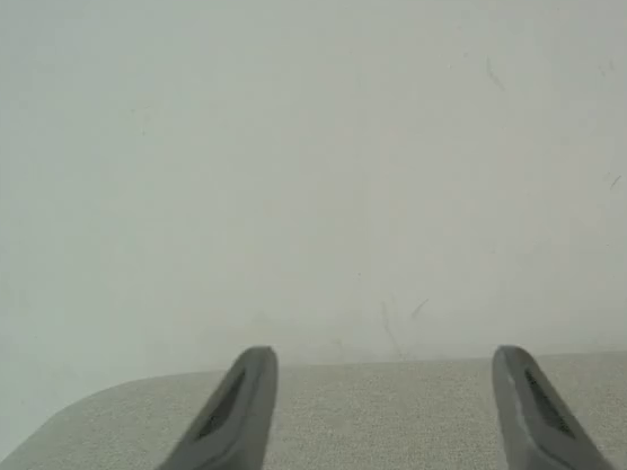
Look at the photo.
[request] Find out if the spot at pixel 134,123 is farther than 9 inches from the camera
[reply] yes
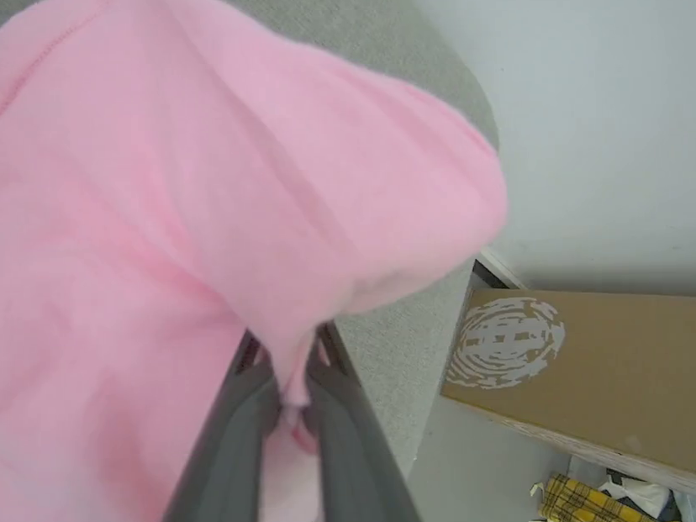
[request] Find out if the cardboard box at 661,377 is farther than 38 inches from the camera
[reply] no
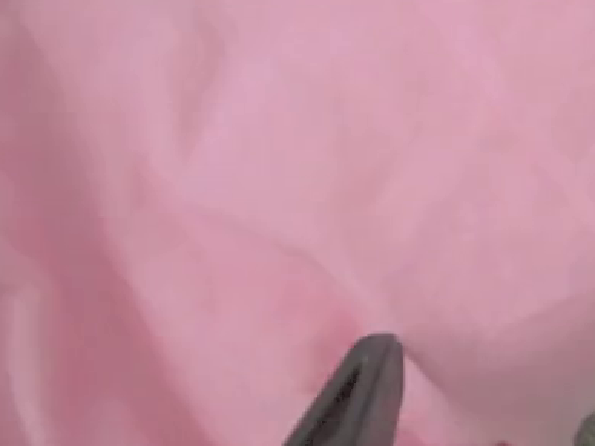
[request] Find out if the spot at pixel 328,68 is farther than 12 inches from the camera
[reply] no
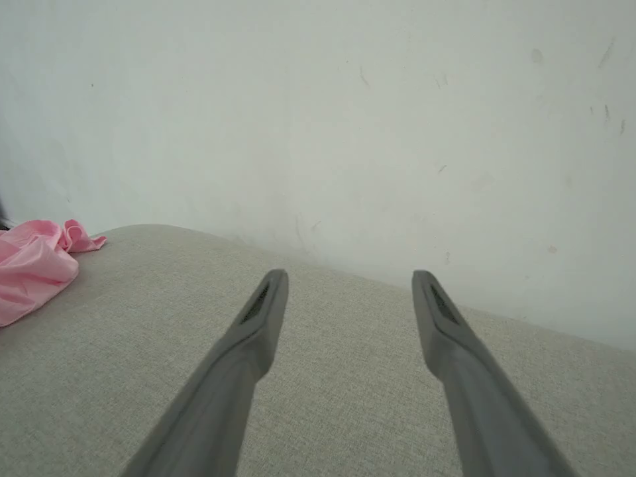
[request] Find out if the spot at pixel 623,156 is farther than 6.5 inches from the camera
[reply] yes
